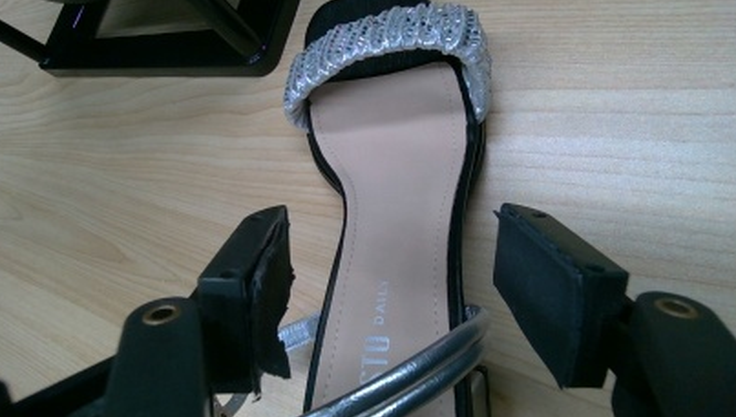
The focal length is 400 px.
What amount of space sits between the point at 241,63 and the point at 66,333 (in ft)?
0.692

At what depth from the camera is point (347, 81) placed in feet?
0.658

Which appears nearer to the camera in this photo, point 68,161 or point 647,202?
point 647,202

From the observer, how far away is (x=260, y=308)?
2.88 inches

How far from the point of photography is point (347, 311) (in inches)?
5.41

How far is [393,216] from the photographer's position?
0.515 ft

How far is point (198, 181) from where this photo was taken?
247mm

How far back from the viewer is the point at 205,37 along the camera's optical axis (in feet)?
0.872

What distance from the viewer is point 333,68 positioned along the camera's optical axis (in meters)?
0.169

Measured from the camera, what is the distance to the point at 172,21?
0.306 meters

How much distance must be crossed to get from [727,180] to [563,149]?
0.176 ft

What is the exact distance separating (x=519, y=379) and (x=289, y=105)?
15.5cm

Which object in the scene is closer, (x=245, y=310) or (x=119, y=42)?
(x=245, y=310)

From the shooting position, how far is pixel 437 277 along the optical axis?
0.439ft

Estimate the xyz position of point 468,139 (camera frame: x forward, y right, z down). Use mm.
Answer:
(166, 42, -29)

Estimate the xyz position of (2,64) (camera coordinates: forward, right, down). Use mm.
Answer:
(418, -395, -155)

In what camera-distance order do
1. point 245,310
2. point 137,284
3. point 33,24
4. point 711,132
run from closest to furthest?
point 245,310 < point 711,132 < point 137,284 < point 33,24

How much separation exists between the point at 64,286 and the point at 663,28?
37.2cm

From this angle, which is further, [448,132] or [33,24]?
[33,24]

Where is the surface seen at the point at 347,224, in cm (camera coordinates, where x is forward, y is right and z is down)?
(16.3, -0.8, 0.6)

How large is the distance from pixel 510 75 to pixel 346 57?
3.06 inches

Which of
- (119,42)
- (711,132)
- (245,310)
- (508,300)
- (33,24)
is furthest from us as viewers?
(33,24)

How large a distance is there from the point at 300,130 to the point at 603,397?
0.604 feet
